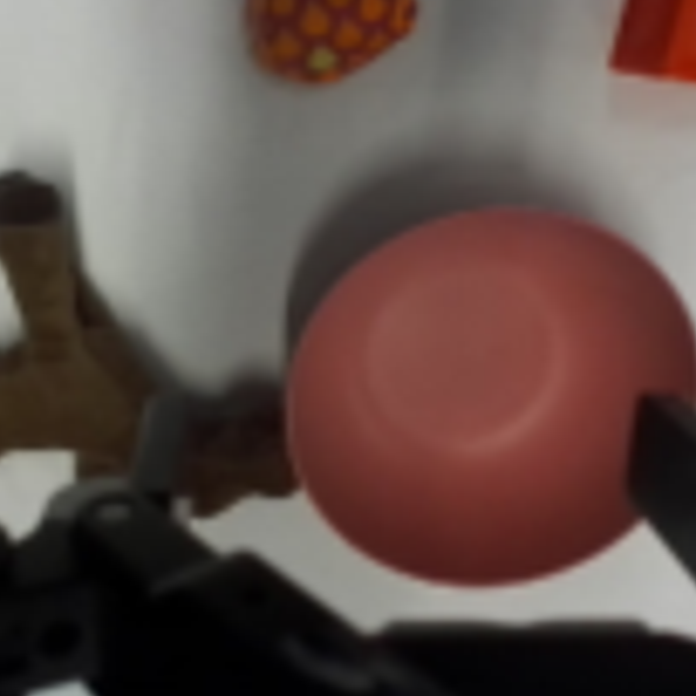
From the viewpoint of this photo, the point at <556, 64> is 15 in away.
The range from the camera to the point at <378, 406> is 16 in.
The distance from the camera to the point at <153, 310> is 16 in.
From the lens, the point at <105, 153> is about 15 in away.
A straight line from the point at <242, 392> to the point at <562, 522> would be 7 in long.
The point at <406, 549> lies at roughly 16 in from the camera.
The scene depth at the point at <562, 522> is 16 in.
